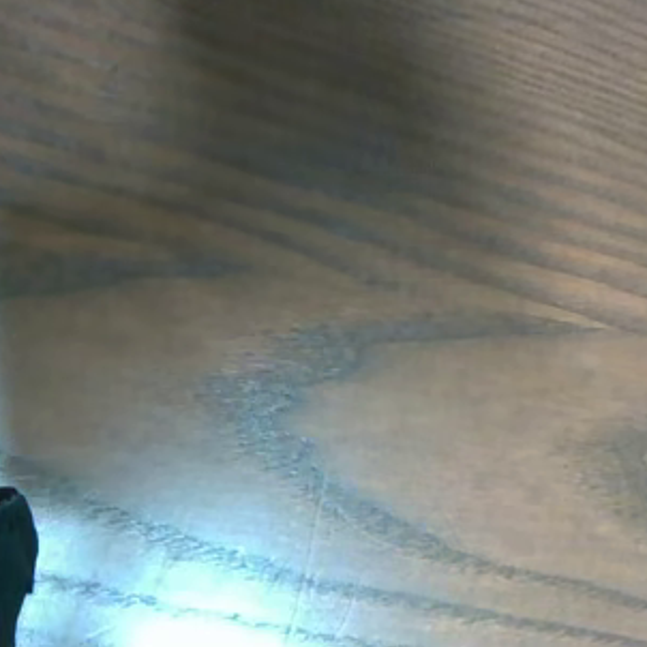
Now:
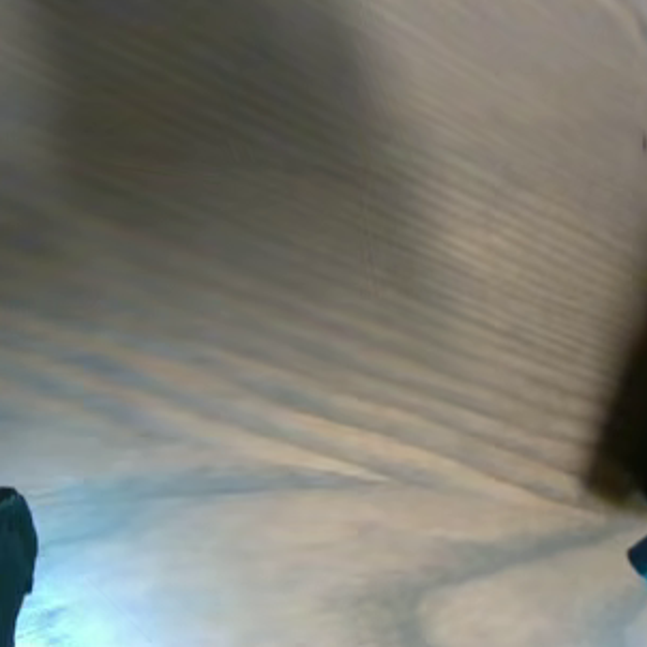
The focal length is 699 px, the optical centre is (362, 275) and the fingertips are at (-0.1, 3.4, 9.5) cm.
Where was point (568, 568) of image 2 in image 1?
out of view
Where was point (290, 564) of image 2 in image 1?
[517, 408]
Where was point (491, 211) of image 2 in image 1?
out of view
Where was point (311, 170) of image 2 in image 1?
[497, 14]
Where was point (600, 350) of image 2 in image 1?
out of view
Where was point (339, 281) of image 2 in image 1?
[540, 127]
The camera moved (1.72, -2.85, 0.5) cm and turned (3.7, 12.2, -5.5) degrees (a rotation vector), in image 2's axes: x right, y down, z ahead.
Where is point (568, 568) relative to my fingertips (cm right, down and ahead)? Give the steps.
Same point in image 1: out of view, so can't triangulate
Depth ≈ 24.9 cm
Right of the camera = (x - centre x) · depth / focal length = (568 - 362) · 24.9 / 699 = 7.3 cm
Down from the camera = (y - centre y) · depth / focal length = (568 - 275) · 24.9 / 699 = 10.4 cm
Offset = (right, down, depth) - fingertips = (7.3, 10.4, 24.9) - (-0.1, 3.4, 9.5) = (7.4, 7.0, 15.4) cm
Is that point where the fingertips would close? no
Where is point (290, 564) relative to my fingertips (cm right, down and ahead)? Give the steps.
Same point in image 1: (517, 408)
Lens distortion: small
With the camera's turn undone = (517, 408) rotated by (-3.7, -12.2, 5.5) degrees = (352, 459)
Shift in y = 459 - 564 = -105 px
Pixels from centre = 459 - 275 = 184 px
Depth = (focal length · move down - pixels from centre · move ahead) / shift = (699 · (-2.85) - 184 · 0.5) / (-105) = (-1992.15 - 92) / (-105) = -2084.15 / (-105) = 19.8 cm
Right of the camera = (x - centre x) · depth / focal length = (290 - 362) · 19.8 / 699 = -2.0 cm
Down from the camera = (y - centre y) · depth / focal length = (564 - 275) · 19.8 / 699 = 8.2 cm
Offset = (right, down, depth) - fingertips = (-2.0, 8.2, 19.8) - (-0.1, 3.4, 9.5) = (-1.9, 4.8, 10.3) cm
Is that point where the fingertips would close? no
